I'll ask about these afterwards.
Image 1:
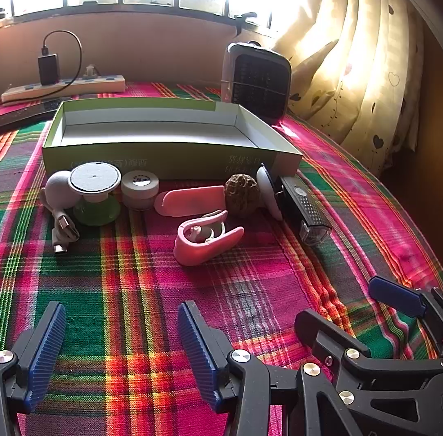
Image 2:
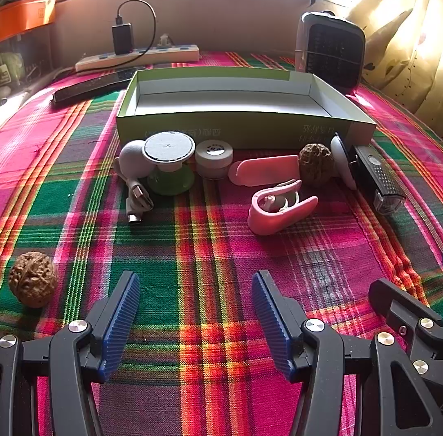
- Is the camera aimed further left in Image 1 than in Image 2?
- No
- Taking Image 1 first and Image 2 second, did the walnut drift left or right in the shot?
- Right
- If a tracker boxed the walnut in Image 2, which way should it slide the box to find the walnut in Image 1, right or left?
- Left
